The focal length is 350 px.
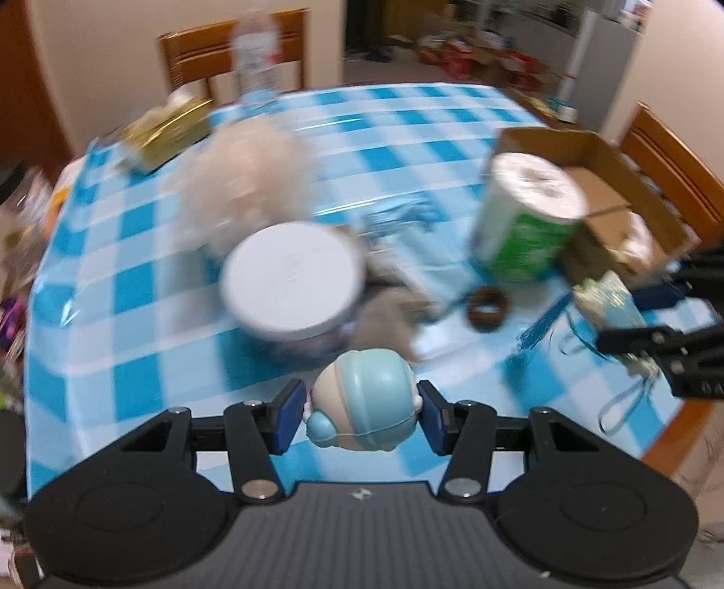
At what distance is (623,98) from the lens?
3.944 ft

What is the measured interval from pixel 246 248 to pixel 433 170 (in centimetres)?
29.5

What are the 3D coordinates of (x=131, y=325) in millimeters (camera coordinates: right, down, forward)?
(-220, 28, 276)

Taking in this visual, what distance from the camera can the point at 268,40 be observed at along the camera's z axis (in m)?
0.367

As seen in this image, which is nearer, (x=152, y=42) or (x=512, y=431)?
(x=512, y=431)

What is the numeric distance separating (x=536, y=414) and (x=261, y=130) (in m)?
0.276

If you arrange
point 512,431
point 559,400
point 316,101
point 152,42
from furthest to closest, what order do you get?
point 152,42 > point 316,101 > point 559,400 > point 512,431

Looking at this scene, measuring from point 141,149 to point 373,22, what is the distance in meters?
3.808

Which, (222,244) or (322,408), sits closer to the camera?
(322,408)

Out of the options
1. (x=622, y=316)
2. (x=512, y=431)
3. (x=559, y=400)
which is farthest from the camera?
(x=559, y=400)

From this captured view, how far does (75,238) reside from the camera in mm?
330

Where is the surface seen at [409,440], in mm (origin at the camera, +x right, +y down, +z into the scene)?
(36, 110, 241)

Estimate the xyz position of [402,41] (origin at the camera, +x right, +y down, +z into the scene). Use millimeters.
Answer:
(434, -2698, 2925)

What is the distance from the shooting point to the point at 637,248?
0.333 meters

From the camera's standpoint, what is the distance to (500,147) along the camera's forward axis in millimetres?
384

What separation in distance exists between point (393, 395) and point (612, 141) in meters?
2.085

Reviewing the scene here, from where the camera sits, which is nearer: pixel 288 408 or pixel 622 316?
pixel 288 408

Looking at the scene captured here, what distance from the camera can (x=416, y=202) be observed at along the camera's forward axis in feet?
1.132

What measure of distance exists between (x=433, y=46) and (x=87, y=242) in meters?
3.693

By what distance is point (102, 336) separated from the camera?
26.5 cm

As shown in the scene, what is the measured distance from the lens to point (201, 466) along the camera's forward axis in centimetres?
21.4

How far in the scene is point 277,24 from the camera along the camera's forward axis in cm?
65.5

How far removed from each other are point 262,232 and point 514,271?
240 millimetres
